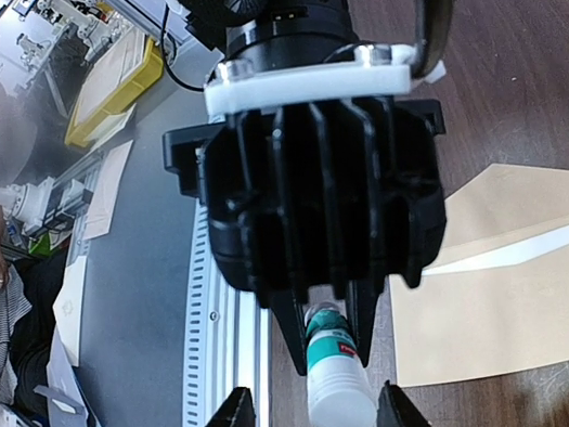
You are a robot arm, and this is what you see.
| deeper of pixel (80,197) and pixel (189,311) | Pixel (80,197). |
